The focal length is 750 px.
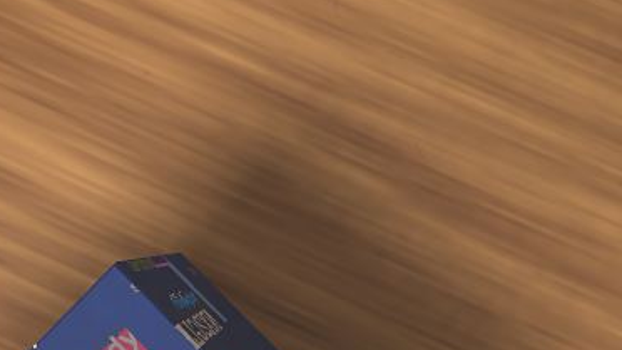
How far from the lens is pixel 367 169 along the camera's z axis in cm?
27.9

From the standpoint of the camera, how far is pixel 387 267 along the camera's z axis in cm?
27.6

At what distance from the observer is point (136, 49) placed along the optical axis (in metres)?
0.29

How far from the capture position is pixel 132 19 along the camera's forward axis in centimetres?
28.7

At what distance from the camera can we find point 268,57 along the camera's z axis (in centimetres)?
28.3

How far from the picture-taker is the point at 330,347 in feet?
0.90

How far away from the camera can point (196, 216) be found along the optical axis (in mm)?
280

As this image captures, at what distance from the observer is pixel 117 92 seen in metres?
0.28

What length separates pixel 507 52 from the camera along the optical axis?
0.28 metres
